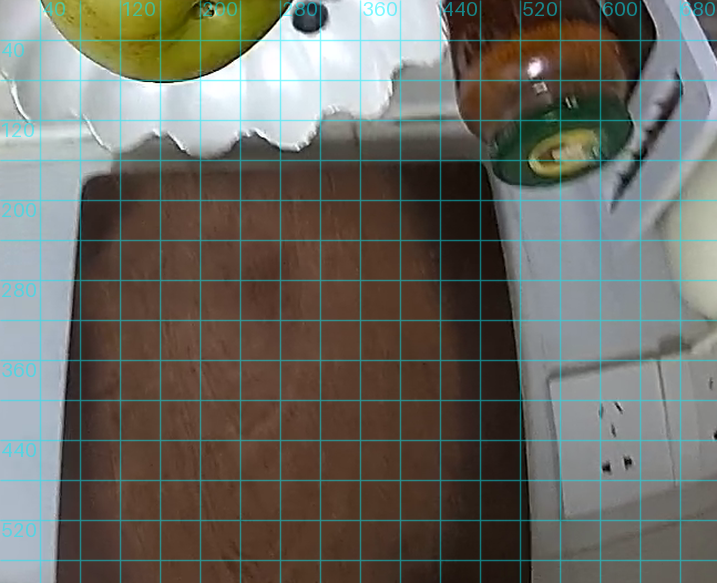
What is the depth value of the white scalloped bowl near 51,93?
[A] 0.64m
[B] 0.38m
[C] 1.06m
[B]
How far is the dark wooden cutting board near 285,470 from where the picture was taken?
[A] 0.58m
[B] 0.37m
[B]
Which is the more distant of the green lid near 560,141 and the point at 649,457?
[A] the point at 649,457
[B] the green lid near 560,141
[A]
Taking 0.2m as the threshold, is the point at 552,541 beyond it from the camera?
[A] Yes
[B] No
[A]
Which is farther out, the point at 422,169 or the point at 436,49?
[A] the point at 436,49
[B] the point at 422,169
[B]
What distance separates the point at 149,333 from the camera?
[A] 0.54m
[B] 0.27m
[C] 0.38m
[C]
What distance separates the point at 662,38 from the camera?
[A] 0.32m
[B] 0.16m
[A]
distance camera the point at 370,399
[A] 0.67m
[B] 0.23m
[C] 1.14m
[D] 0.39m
[D]
